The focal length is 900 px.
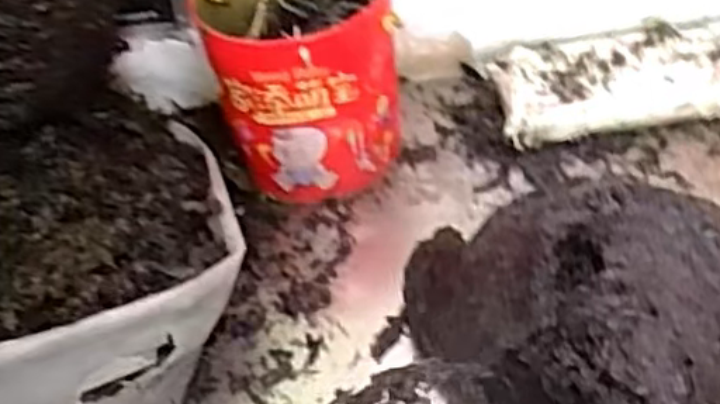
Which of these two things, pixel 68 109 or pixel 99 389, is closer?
pixel 99 389

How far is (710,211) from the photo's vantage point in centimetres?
69.6

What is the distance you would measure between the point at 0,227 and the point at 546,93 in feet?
1.673

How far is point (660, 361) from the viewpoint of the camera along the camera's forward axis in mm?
618

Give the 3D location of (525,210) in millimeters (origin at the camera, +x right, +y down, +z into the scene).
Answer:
(135, 7, 728)

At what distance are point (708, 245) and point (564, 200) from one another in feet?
0.380

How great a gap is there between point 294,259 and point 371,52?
19.4cm

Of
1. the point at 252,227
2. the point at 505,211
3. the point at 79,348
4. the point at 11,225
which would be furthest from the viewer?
the point at 252,227

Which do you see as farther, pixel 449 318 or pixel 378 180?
pixel 378 180

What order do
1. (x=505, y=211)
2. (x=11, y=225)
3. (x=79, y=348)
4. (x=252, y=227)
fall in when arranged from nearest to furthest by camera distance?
(x=79, y=348), (x=11, y=225), (x=505, y=211), (x=252, y=227)

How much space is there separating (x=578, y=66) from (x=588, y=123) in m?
0.064

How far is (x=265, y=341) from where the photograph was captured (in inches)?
29.47

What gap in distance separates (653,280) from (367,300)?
238 mm

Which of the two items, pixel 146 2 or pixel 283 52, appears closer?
pixel 283 52

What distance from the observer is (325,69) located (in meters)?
0.747

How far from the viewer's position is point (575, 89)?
34.81 inches

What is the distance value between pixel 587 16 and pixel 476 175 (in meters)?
0.256

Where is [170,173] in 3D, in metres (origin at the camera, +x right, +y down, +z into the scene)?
(-0.157, -0.023, 0.758)

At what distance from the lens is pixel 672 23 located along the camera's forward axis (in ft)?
3.044

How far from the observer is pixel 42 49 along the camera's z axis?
722 mm

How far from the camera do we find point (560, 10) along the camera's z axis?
3.204 ft

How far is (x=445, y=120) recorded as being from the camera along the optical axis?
2.985 ft

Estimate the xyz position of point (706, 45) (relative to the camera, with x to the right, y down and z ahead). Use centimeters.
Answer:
(35.1, -15.7, 91.0)
